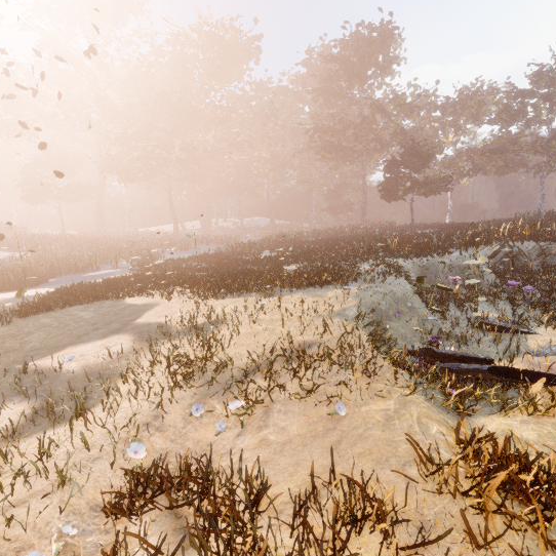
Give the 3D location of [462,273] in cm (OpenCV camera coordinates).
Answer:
(780, -21, 1408)

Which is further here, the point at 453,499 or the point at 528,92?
the point at 528,92

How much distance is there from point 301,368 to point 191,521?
2.77 meters

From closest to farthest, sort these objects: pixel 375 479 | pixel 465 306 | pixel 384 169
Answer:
1. pixel 375 479
2. pixel 465 306
3. pixel 384 169

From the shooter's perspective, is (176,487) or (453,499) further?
(176,487)

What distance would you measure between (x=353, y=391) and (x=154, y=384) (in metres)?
3.46

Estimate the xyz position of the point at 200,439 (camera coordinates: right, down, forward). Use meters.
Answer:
(-1.16, 2.41, 4.97)

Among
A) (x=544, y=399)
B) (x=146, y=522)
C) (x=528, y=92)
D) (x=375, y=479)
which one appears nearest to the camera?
(x=146, y=522)

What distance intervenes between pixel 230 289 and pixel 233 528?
29.7ft

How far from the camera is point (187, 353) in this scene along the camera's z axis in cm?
719

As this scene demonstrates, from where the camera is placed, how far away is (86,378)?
695 cm

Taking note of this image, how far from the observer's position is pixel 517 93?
126 feet

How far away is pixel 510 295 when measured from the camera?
1052cm

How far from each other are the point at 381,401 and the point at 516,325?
18.8 ft

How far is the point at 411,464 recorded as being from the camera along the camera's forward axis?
3969 mm

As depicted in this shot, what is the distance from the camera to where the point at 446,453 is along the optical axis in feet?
13.6

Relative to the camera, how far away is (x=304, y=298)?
9.68 meters

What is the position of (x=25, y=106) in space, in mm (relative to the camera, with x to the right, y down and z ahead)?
(-30134, -20469, 37878)

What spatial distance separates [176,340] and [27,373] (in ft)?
10.4

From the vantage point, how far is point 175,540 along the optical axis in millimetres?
3463

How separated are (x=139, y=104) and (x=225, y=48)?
1671 centimetres

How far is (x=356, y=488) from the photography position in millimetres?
3735

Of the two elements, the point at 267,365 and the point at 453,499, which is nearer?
the point at 453,499
